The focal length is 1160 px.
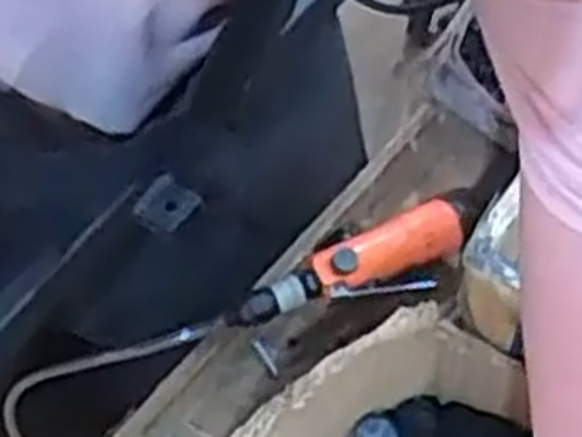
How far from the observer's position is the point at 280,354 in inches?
33.05

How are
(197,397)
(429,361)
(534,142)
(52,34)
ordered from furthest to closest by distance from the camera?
(197,397) > (429,361) > (52,34) > (534,142)

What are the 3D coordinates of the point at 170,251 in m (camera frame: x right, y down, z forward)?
(-0.074, 0.020, 0.722)

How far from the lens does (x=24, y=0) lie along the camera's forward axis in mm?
398

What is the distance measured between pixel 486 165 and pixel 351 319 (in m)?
0.172

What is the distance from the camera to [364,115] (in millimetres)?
878

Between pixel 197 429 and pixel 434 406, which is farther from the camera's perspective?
pixel 197 429

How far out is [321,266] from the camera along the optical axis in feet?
2.666

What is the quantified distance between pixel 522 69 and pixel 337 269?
0.496 metres

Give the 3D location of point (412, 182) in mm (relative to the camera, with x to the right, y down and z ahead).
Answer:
(95, -28, 900)

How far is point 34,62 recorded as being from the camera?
431mm

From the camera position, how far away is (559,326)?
32.6 cm

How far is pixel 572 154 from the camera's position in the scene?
0.305 metres

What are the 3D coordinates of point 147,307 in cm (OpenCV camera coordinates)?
(-9.5, 5.9, 77.4)

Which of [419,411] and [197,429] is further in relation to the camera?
[197,429]

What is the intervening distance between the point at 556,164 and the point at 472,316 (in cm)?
34.2

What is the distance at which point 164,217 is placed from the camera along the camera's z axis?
1.984 ft

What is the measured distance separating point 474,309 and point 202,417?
0.849 feet

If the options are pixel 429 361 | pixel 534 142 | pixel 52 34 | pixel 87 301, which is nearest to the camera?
pixel 534 142

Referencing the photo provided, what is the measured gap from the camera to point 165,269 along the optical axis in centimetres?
73.9

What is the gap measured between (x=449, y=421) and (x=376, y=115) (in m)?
0.271

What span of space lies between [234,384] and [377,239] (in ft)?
0.478

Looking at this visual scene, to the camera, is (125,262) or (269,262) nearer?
(125,262)
